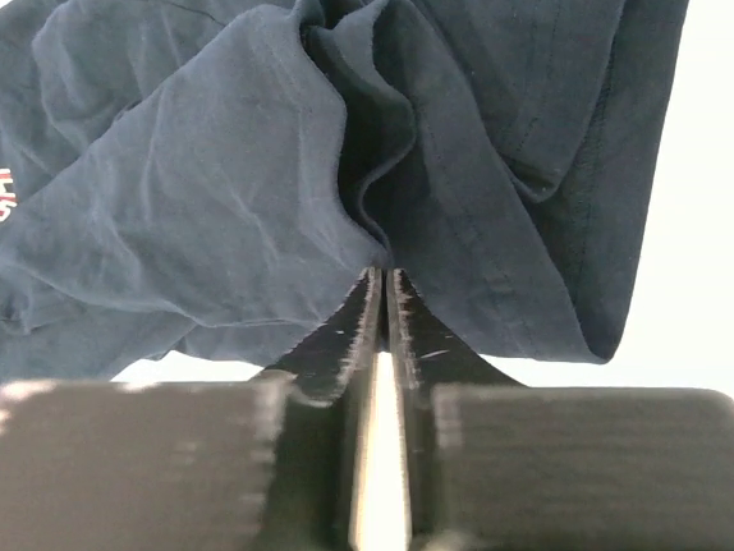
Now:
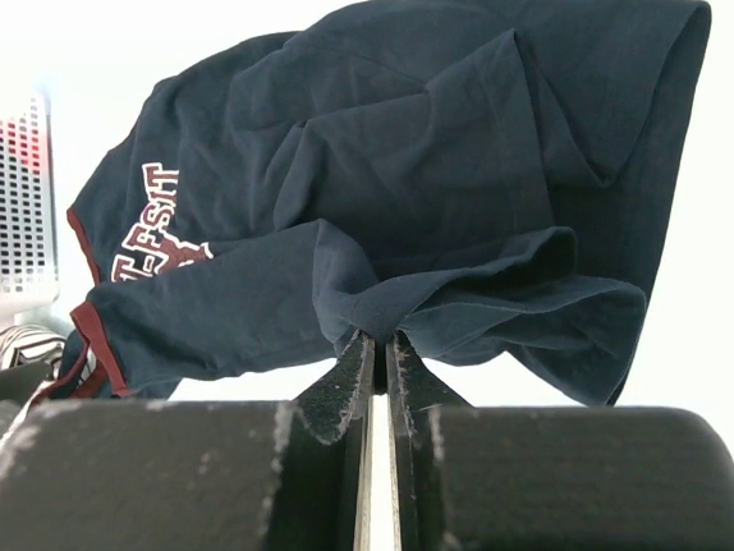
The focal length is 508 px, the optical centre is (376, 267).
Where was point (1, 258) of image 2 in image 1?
out of view
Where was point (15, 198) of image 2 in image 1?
out of view
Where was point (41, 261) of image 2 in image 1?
out of view
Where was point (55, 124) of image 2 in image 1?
out of view
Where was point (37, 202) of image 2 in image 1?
out of view
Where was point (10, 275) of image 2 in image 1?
out of view
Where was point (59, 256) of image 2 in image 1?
out of view
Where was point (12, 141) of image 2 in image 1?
out of view
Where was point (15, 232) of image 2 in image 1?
out of view
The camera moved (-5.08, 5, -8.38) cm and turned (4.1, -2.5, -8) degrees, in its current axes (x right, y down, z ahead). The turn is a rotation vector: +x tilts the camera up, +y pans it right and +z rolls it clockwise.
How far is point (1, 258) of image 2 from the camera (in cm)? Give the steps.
In image 1: out of view, so can't triangulate
Depth ≈ 58.7 cm
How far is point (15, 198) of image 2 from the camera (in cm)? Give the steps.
In image 1: out of view, so can't triangulate
Depth ≈ 60.0 cm
